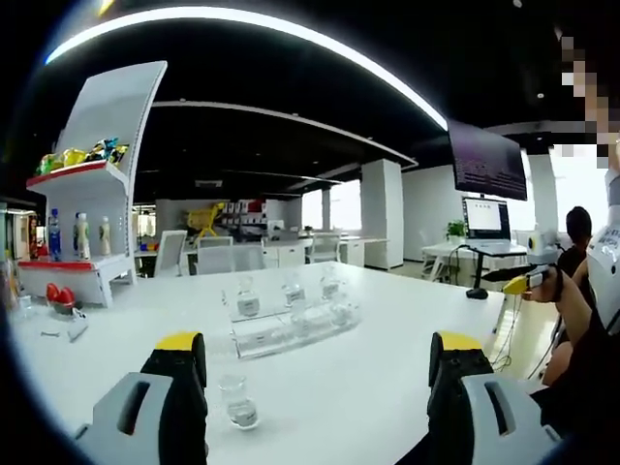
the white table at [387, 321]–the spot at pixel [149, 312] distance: 0.77 m
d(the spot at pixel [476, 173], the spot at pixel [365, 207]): 4.10 m
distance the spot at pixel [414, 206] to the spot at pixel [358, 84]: 3.77 m
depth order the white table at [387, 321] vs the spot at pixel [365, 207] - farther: the spot at pixel [365, 207]
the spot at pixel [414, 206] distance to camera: 5.04 m
